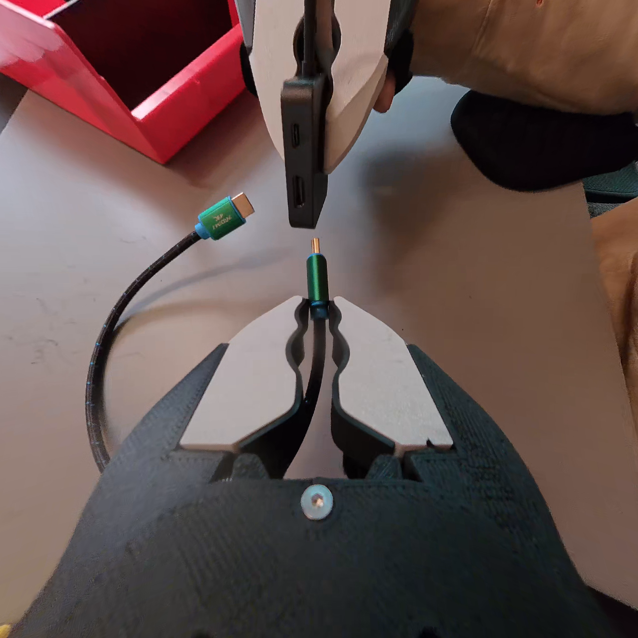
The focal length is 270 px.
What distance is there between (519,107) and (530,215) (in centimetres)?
10.4

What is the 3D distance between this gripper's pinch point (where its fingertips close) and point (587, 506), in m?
0.214

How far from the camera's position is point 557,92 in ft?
0.745

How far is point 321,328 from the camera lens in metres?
0.136

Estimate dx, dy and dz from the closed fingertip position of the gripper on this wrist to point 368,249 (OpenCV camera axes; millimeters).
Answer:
(42, -50, 83)

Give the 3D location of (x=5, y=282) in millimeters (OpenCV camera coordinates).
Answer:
(-253, -29, 216)

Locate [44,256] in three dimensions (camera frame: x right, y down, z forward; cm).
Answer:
(-23.0, -5.3, 22.4)

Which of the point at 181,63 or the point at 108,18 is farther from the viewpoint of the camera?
the point at 181,63

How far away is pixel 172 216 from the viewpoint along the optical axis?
237 millimetres

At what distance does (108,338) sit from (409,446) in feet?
0.740

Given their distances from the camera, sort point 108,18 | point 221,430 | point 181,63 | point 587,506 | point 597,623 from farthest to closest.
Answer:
point 181,63
point 108,18
point 587,506
point 221,430
point 597,623

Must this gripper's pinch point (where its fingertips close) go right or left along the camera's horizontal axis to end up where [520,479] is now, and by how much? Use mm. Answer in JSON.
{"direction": "right", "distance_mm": 44}

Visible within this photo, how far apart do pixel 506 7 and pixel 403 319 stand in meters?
0.230

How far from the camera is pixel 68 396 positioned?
19.0 cm

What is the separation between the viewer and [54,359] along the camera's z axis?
0.648 feet

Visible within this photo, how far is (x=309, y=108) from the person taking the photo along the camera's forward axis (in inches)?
4.13

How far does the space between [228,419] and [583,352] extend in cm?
25.6

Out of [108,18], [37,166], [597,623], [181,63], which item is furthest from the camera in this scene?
[181,63]

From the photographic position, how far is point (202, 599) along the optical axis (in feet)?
0.128

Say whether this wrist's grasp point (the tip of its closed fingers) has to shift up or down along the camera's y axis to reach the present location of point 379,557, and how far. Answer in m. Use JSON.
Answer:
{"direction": "down", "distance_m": 0.048}

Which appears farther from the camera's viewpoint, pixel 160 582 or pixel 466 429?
pixel 466 429

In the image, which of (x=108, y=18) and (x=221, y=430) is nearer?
(x=221, y=430)

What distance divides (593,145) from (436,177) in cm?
13.7

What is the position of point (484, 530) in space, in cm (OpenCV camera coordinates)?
(2.9, 3.7, 4.7)

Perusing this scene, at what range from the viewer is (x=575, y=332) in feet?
0.668

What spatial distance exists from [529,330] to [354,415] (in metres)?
0.203

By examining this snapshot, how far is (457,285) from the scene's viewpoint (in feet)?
0.710
